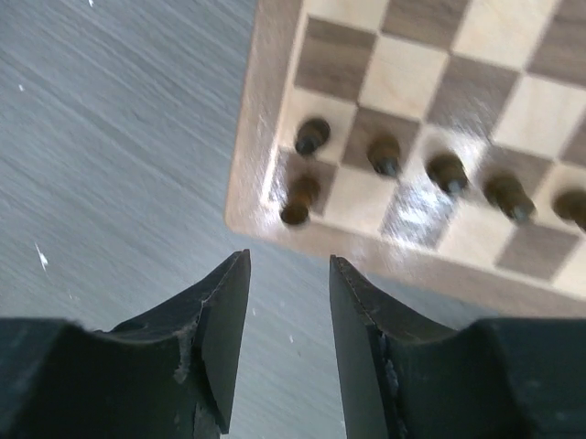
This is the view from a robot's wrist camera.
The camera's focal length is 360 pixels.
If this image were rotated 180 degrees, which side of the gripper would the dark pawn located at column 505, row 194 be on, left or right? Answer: Left.
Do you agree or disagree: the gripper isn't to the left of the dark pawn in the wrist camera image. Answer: Disagree.
